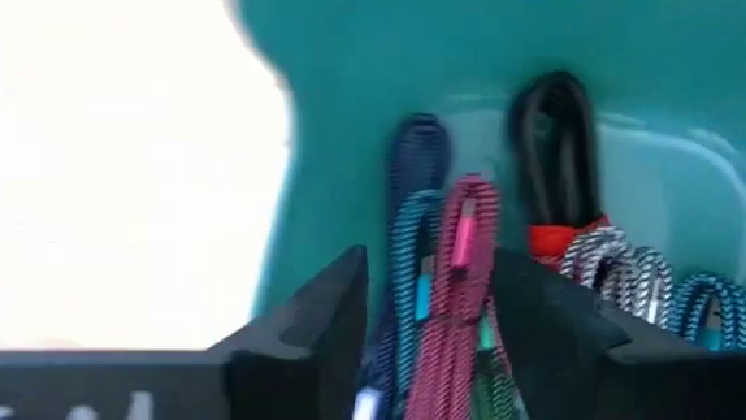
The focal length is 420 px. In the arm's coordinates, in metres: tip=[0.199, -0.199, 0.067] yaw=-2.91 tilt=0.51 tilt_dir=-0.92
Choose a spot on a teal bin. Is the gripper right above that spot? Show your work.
Teal bin: pixel (702, 178)
Going straight down, the gripper lands at: (457, 248)
Error right in the picture: about 0.096 m
Error up in the picture: about 0.028 m
Picture right, in the arm's axes = (cos(yaw), sin(yaw)) = (cos(-2.91), sin(-2.91)) = (-0.973, -0.230)
Picture up, in the arm's axes = (-sin(yaw), cos(yaw)) = (0.230, -0.973)
Move = error right * picture right + error up * picture up = 0.096 * (-0.973, -0.230) + 0.028 * (0.230, -0.973) = (-0.087, -0.049) m
New position = tip + move = (0.199, -0.199) + (-0.087, -0.049) = (0.112, -0.248) m
Length of the move = sqrt((-0.087)^2 + (-0.049)^2) = 0.100 m
Lined up (within 0.02 m)? 0.100 >= 0.02, so no
